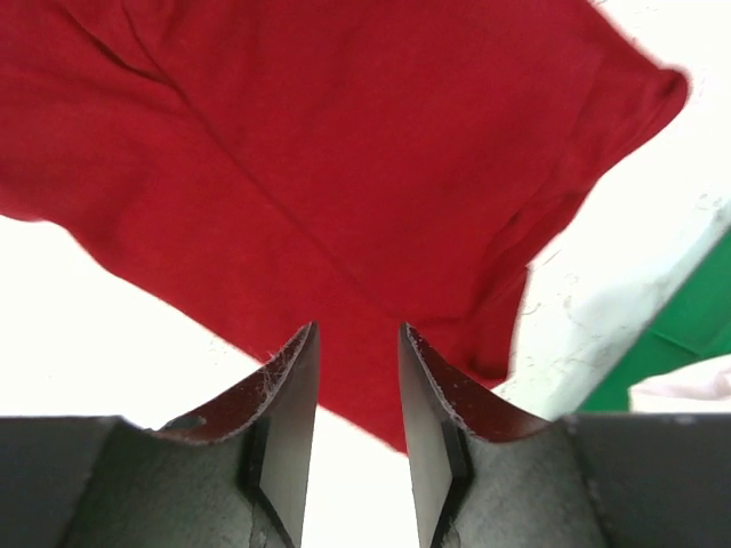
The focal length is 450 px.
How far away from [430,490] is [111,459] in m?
0.062

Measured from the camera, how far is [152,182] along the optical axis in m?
0.205

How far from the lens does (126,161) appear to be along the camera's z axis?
0.655ft

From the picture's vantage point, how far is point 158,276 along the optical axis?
0.217m

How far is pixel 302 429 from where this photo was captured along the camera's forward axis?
0.104m

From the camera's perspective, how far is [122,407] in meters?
0.234

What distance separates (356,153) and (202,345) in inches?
5.06

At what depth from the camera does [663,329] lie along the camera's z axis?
300 mm

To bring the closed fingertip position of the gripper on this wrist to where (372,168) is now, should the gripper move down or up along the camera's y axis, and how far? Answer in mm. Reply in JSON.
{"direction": "up", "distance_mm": 75}

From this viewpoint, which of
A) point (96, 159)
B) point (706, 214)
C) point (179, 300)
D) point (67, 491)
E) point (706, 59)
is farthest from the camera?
point (706, 214)

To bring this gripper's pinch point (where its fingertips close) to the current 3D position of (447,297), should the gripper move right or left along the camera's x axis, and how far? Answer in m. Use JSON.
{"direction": "right", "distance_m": 0.049}

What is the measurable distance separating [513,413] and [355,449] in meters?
0.222

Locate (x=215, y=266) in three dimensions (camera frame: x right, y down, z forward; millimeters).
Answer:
(-73, -4, 221)

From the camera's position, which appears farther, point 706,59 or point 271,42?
point 706,59

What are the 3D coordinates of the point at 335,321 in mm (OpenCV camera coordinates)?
(-15, 25, 241)

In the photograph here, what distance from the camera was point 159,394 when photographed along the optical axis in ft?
0.778

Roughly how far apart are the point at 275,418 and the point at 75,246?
0.181 meters

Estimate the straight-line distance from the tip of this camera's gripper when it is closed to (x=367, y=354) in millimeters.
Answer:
103

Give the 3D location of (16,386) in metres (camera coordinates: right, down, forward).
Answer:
(-0.171, 0.055, 0.217)

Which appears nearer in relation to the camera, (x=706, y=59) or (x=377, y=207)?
(x=377, y=207)

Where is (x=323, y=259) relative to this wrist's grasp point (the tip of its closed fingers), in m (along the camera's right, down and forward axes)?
(-0.019, -0.029, 0.088)

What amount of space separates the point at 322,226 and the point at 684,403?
0.667 feet

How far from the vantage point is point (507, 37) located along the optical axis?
0.222 meters

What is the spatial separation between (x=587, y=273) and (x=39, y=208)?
0.998 feet

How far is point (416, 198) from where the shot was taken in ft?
0.781

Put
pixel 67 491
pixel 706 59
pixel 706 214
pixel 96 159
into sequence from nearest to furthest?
pixel 67 491
pixel 96 159
pixel 706 59
pixel 706 214
